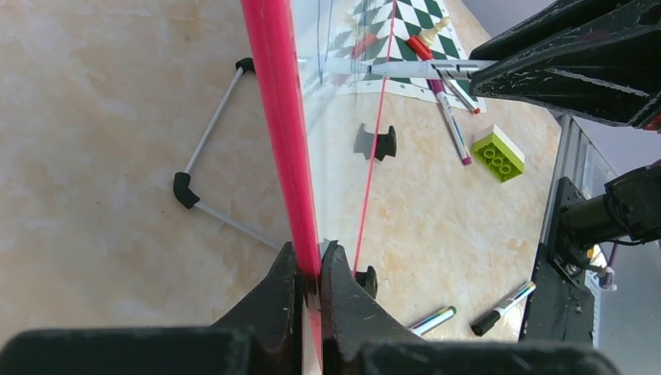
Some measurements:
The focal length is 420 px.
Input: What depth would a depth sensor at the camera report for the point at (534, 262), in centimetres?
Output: 53.0
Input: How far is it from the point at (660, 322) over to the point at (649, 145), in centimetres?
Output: 32.4
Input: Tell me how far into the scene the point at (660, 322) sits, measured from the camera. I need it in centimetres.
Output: 69.7
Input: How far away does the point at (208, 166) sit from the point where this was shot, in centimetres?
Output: 30.1
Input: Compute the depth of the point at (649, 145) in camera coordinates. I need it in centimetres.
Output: 80.2
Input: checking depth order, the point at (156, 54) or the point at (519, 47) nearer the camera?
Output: point at (519, 47)
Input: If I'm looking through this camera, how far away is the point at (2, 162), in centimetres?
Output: 22.1
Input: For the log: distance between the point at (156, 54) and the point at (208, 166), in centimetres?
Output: 9.7
